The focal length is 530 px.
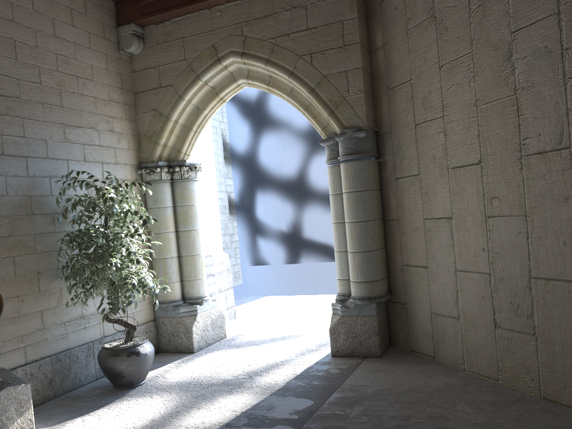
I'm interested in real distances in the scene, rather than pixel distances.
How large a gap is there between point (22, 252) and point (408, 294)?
280cm

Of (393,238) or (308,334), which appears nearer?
(393,238)

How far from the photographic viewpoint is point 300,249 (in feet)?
20.5

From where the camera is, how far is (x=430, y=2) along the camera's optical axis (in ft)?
11.6

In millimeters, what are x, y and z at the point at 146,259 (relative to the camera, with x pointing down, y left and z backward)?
(317, 987, -3704)

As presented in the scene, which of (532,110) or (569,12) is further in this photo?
(532,110)

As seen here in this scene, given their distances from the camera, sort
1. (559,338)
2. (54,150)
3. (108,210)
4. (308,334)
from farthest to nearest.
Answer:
(308,334), (54,150), (108,210), (559,338)

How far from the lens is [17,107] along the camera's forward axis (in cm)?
368

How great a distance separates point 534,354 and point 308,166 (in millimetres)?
3713

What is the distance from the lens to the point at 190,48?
4581 mm

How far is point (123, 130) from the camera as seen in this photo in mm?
4661

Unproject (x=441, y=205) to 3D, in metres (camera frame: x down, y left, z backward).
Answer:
(-0.06, -1.06, -3.57)

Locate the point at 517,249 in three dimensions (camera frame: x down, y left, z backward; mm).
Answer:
(202, -1320, -2981)

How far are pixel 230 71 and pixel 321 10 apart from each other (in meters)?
0.95

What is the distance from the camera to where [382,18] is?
406cm

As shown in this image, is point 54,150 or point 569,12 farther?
point 54,150

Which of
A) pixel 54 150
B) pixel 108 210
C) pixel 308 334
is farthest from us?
pixel 308 334

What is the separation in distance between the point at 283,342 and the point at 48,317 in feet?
6.58

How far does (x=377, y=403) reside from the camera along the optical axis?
3.03 metres

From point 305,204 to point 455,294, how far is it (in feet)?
9.61

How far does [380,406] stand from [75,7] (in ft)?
12.3

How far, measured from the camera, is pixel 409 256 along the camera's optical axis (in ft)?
13.0

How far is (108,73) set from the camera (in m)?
4.55
